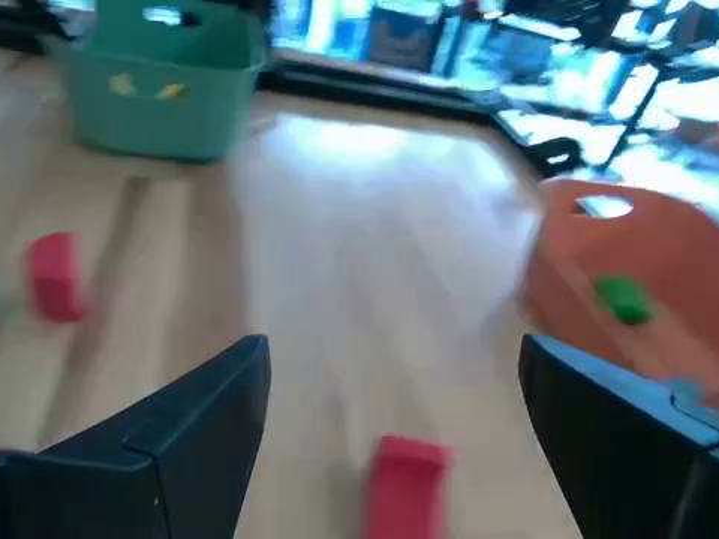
How far would I have to move to get from the surface at x=222, y=122 to the surface at x=399, y=364 in a straight line? Round it.
=> That's roughly 23 centimeters.
Is the surface at x=504, y=328 at less than 60 centimeters from the camera? True or false?
=> True
Between the surface at x=703, y=45 and the surface at x=685, y=280, what's the distance? Round it.
=> About 334 centimeters, straight-line.
How far does the surface at x=222, y=122 lie from the point of view of this shot? Round it.
=> Depth: 38 centimeters.
Work out how far the surface at x=685, y=280 is from the camera's viewpoint. Round it.
=> Estimated at 36 centimeters.
Can you measure the surface at x=692, y=29 to the surface at x=504, y=328? Round it.
=> Around 345 centimeters.
